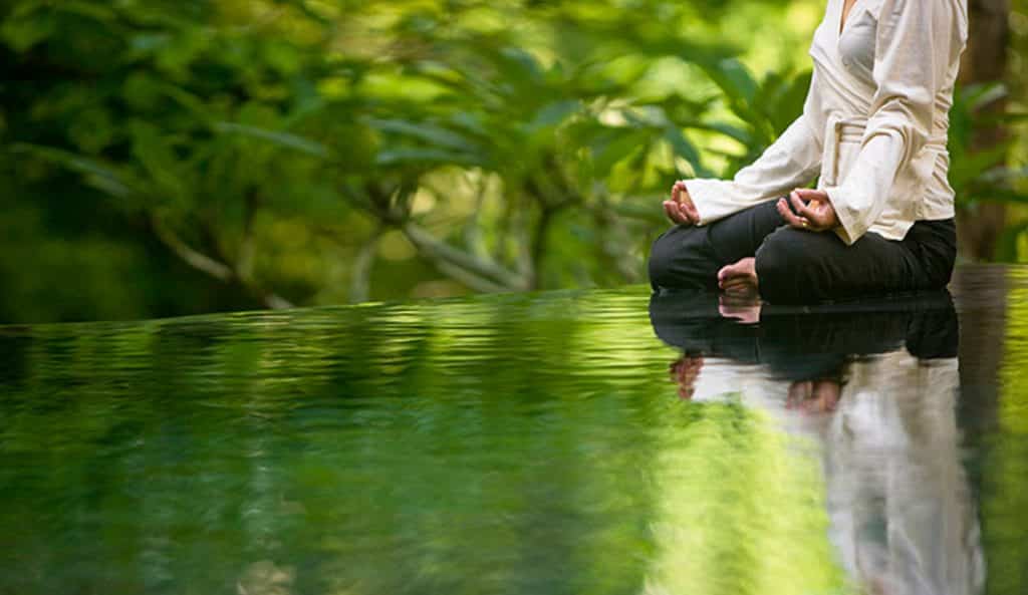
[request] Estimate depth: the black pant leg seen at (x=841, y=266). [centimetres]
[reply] about 422.9 centimetres
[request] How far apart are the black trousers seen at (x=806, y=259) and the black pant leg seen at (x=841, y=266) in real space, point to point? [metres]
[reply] about 0.084 metres
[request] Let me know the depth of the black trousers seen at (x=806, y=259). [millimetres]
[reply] about 4187 millimetres
